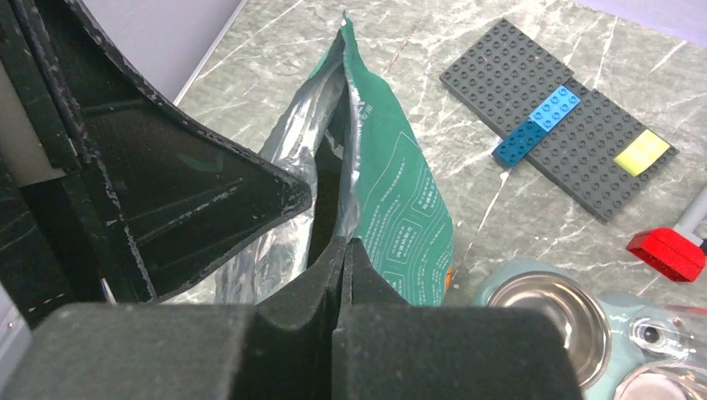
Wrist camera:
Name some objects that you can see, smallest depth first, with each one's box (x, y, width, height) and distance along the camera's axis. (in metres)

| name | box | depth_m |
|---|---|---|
| double pet bowl | [474, 259, 233, 141] | 0.382 |
| red brush | [626, 188, 81, 94] | 0.411 |
| yellow sticky note | [614, 129, 55, 48] | 0.433 |
| blue toy brick | [525, 78, 153, 144] | 0.463 |
| blue toy brick | [492, 118, 55, 50] | 0.467 |
| blue toy brick | [530, 85, 49, 47] | 0.470 |
| blue toy brick | [439, 18, 134, 120] | 0.498 |

